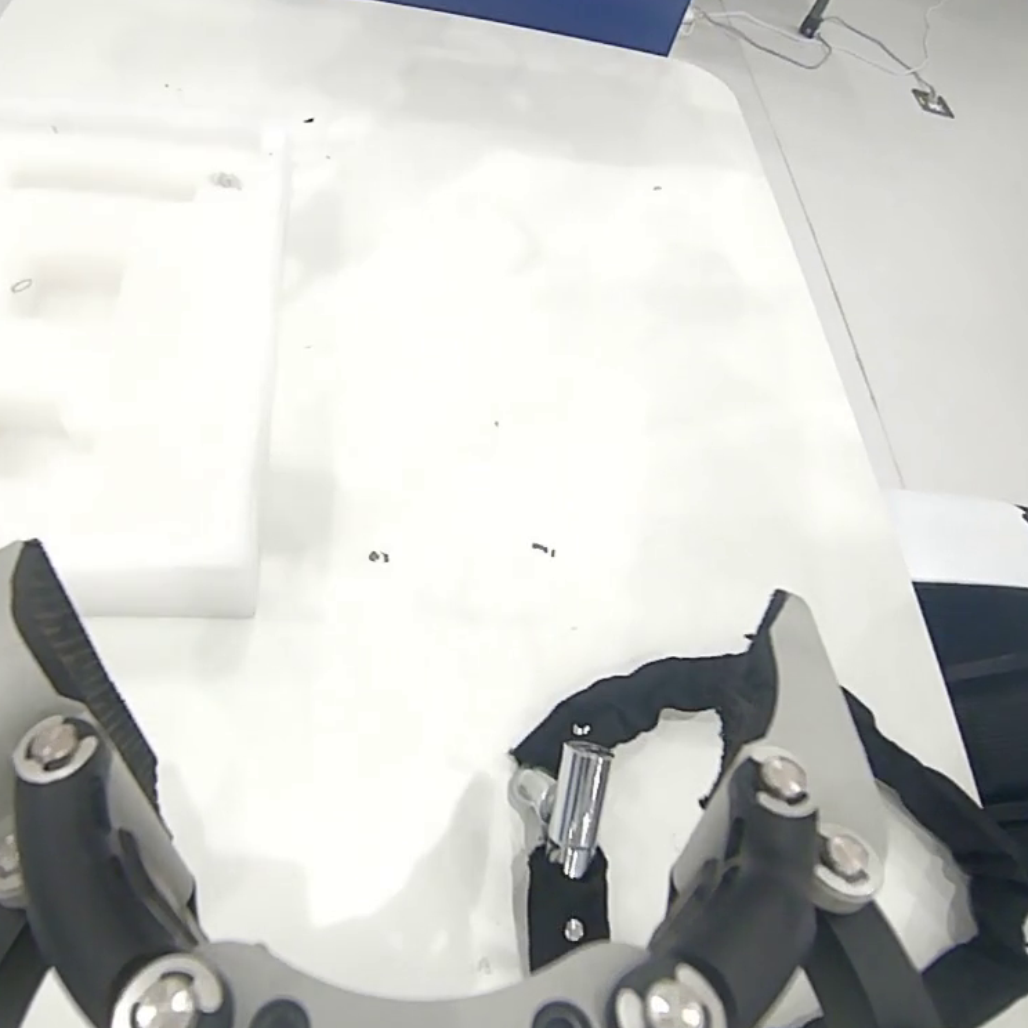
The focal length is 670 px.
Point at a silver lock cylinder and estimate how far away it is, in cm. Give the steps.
Pixel: (581, 793)
Endpoints: (564, 873), (590, 742)
Size in the image = √((590 − 564)² + (873 − 742)²) = 134 px
Real size ≈ 4.8 cm
Depth = focal length × real size ÷ size in the image = 670 × 4.8 ÷ 134 = 24.0 cm
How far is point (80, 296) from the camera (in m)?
0.317
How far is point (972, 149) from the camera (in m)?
1.943
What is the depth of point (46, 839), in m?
0.073
